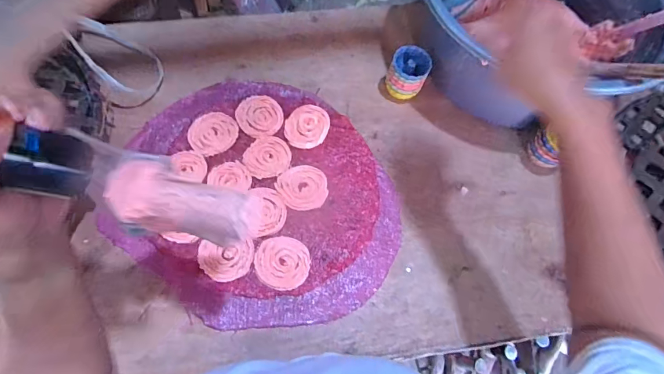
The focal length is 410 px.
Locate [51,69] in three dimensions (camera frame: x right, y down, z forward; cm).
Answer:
(-43.6, -18.2, 60.4)

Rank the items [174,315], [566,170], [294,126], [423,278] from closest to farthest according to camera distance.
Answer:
[566,170] < [174,315] < [423,278] < [294,126]

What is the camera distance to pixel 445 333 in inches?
22.44

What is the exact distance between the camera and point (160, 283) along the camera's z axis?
0.554 metres

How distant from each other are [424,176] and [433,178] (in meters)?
0.014

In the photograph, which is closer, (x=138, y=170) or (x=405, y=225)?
(x=138, y=170)

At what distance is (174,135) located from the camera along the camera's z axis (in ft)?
2.127

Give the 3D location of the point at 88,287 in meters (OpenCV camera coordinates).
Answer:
(-0.332, 0.137, 0.533)

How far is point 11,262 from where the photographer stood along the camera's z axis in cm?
24.5

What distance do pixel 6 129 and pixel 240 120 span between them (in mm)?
484

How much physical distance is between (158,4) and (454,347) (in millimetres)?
743

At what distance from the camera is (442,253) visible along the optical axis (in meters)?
0.624

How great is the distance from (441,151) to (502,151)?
10.2cm

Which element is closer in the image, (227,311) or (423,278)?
(227,311)

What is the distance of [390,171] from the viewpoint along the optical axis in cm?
67.1

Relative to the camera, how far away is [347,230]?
608 millimetres

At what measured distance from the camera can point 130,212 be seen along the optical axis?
31.9 cm

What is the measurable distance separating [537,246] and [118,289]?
615 millimetres

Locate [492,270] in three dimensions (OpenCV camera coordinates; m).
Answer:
(0.235, 0.123, 0.618)

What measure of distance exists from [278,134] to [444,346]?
1.305 ft

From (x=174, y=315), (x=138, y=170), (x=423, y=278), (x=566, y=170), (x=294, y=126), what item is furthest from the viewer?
(x=294, y=126)

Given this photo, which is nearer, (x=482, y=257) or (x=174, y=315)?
(x=174, y=315)

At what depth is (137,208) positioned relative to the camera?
320 mm
